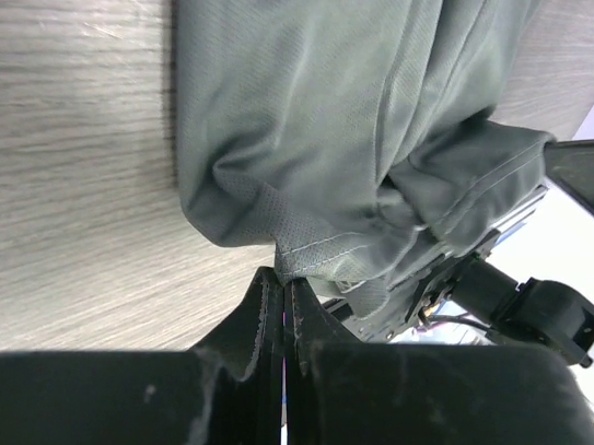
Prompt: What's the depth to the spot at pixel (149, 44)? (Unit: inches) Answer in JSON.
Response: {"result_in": 4.4}

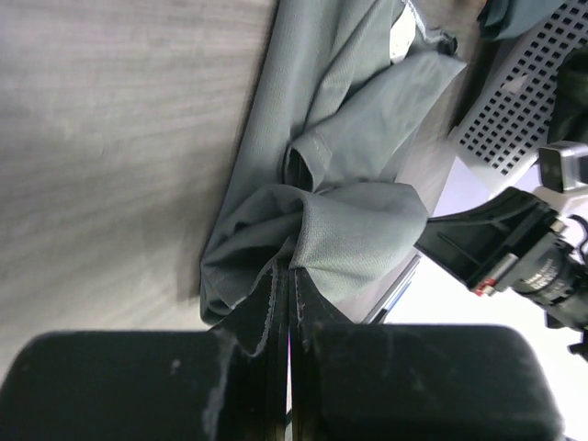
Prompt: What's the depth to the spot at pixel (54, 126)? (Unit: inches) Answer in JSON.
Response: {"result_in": 3.6}

